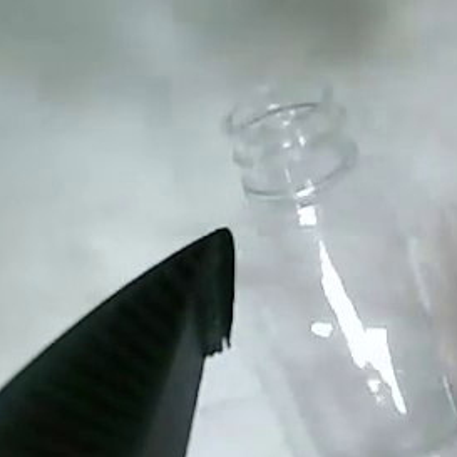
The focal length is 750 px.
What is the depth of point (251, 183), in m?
0.156
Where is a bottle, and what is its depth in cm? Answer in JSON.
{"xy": [385, 426], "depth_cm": 18.7}
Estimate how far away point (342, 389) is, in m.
0.181
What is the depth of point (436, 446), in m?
0.194
